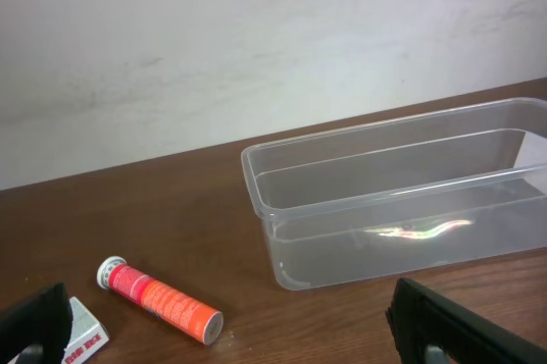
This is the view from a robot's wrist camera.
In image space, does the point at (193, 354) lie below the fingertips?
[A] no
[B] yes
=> B
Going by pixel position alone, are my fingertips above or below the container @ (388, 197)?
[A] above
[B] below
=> B
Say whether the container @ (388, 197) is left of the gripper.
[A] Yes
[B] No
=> B
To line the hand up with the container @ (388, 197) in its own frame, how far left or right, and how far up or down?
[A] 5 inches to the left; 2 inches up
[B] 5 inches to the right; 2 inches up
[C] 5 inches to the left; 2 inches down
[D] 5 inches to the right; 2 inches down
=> D
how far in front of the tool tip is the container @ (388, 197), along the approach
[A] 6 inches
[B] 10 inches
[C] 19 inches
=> A
